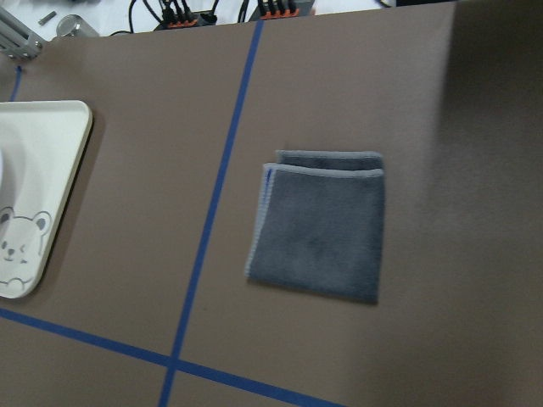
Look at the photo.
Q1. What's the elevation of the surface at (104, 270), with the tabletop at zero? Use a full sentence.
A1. The surface at (104, 270) is 0.0 inches above the tabletop.

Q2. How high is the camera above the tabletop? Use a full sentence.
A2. The lens's height over the tabletop is 14.2 inches.

